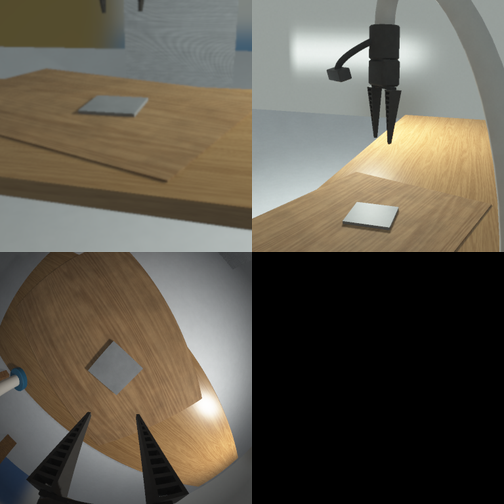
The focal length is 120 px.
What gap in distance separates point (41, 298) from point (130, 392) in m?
0.417

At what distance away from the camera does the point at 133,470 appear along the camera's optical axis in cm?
136.4

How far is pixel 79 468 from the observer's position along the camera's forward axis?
1.370 metres

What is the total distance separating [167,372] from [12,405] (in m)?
1.880

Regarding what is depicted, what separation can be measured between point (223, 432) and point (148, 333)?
24.41 inches

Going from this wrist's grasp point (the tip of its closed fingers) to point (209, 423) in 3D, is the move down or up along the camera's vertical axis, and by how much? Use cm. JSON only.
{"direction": "down", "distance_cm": 14.3}

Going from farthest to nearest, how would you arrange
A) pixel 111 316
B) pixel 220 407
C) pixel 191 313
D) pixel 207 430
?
1. pixel 191 313
2. pixel 207 430
3. pixel 220 407
4. pixel 111 316

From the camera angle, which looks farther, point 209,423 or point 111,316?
point 209,423

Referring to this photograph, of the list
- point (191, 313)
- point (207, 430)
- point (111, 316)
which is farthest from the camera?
point (191, 313)

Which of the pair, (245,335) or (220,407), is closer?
(220,407)

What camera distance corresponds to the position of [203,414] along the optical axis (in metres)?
0.374

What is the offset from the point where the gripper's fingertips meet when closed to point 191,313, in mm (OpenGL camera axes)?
(583, 609, -645)

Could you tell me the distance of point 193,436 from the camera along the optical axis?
406mm

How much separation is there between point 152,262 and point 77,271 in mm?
902

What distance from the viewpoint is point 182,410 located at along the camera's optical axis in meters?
0.359

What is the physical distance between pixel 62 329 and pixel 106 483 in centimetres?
242.0

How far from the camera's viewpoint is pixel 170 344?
0.977 feet

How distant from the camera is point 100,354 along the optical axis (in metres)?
0.304

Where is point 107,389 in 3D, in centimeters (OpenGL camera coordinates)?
(-5.3, -3.3, -33.2)

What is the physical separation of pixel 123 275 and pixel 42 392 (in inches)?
17.75

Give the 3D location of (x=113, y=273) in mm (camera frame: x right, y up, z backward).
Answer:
(-34, 293, -236)

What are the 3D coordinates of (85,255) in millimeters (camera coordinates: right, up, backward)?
(-124, 383, -208)

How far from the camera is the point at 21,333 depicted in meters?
0.274

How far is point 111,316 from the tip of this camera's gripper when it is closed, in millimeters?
243

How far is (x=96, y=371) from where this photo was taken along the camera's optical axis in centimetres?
31.0
